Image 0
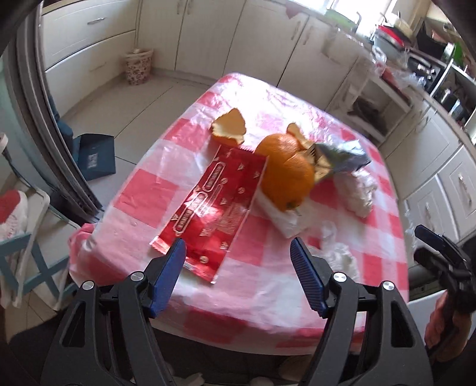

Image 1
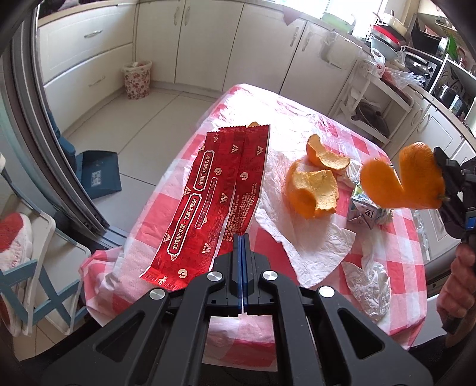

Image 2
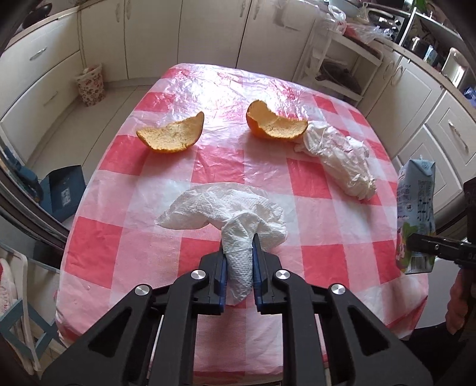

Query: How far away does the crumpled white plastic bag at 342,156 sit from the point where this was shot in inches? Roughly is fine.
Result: 8
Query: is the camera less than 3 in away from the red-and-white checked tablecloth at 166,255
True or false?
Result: false
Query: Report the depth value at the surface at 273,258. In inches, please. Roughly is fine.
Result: 4
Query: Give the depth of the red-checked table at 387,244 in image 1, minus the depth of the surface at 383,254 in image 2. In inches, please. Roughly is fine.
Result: 2
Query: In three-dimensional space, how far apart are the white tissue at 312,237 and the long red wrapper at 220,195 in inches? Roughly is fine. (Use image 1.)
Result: 5
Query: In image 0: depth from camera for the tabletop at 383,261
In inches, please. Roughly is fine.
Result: 9
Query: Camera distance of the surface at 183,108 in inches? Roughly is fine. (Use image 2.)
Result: 9
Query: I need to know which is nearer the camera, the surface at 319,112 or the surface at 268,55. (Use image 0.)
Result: surface at 319,112
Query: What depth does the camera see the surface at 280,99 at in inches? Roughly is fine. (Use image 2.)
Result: 12
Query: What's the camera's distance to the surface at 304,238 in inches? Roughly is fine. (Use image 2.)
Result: 7
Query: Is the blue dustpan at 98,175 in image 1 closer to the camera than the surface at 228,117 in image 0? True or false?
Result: false
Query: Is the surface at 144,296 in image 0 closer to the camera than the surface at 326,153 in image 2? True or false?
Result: true
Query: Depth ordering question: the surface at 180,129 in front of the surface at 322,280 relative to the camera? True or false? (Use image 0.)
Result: false
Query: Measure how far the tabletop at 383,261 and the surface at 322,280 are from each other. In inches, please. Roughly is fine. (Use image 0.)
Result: 10
